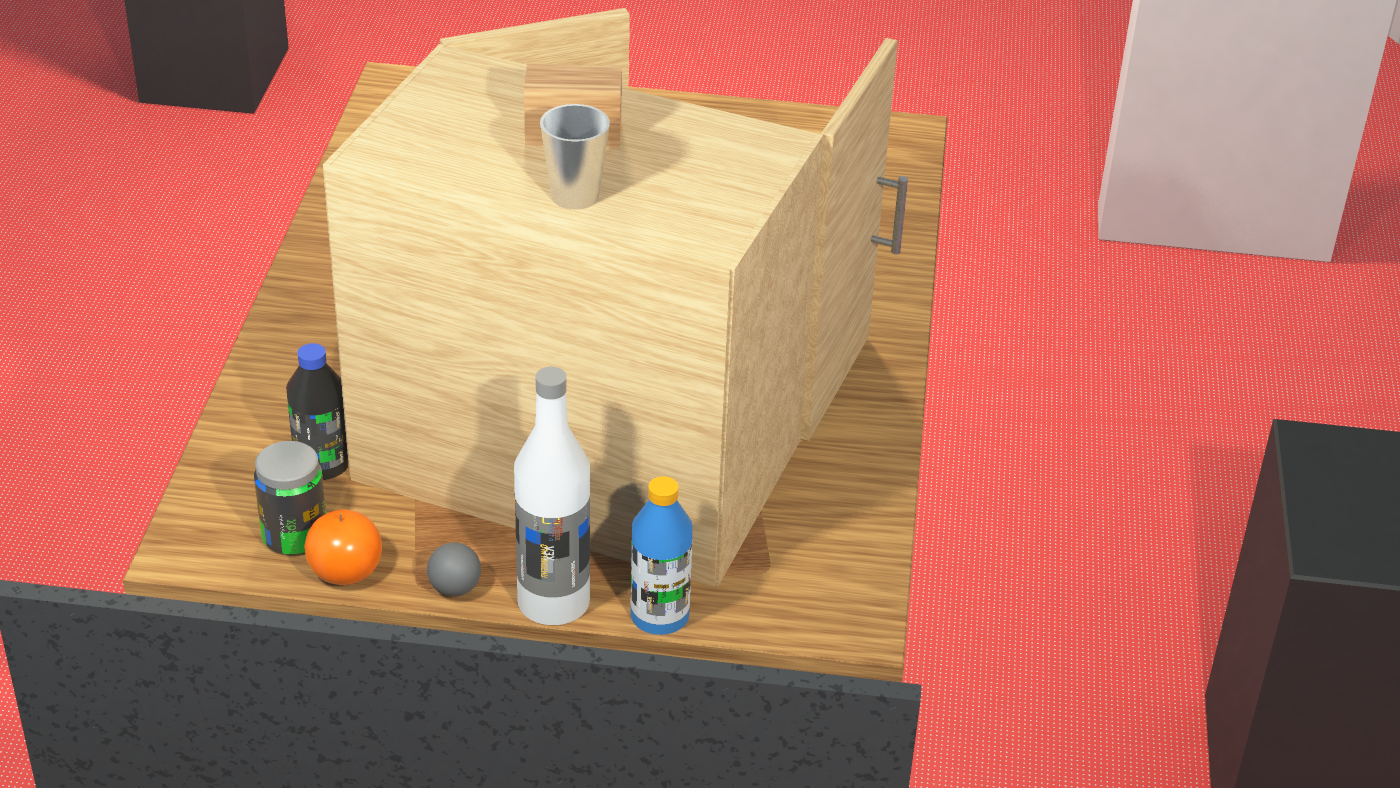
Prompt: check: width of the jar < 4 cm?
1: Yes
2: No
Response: 2

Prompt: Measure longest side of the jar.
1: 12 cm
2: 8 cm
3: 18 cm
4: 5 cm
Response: 1

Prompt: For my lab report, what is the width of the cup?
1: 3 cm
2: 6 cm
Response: 2

